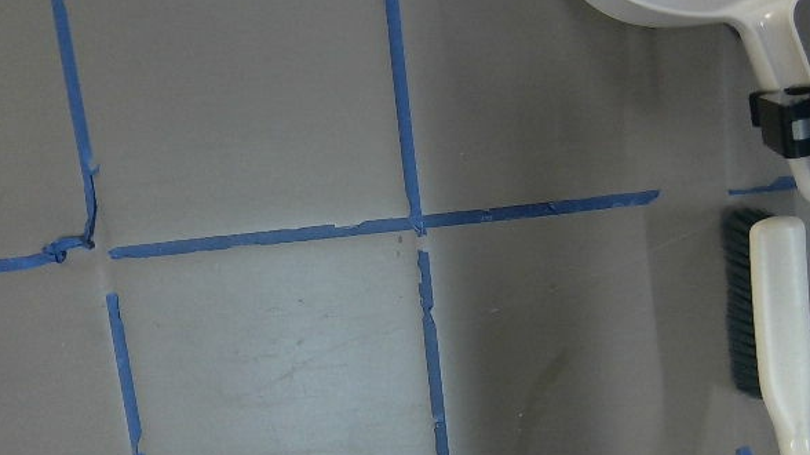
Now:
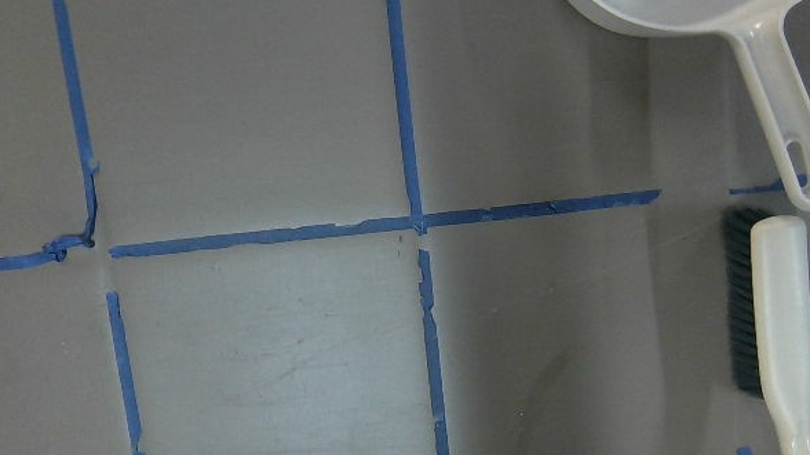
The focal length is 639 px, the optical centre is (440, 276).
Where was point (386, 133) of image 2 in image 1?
[385, 134]
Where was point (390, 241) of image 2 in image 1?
[389, 242]
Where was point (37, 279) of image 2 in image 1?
[37, 280]
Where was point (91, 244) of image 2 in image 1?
[91, 245]
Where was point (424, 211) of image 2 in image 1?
[424, 212]
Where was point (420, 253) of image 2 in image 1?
[420, 253]
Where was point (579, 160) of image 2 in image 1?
[578, 161]
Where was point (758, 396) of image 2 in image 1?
[757, 396]
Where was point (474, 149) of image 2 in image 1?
[473, 150]
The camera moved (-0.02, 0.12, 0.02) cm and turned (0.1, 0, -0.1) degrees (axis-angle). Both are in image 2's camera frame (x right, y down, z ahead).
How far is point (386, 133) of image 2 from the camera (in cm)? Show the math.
In image 1: (385, 134)
Lens distortion: small
With the camera's turn undone = (385, 134) rotated by (-0.1, 0, 0.1) degrees = (385, 135)
Shift in y = 135 − 133 = 2 px, too small to triangulate
Depth ≈ 47.7 cm
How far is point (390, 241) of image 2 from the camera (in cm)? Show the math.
In image 1: (389, 242)
Lens distortion: small
With the camera's turn undone = (389, 242) rotated by (-0.1, 0, 0.1) degrees = (389, 243)
Shift in y = 243 − 241 = 2 px, too small to triangulate
Depth ≈ 48.8 cm
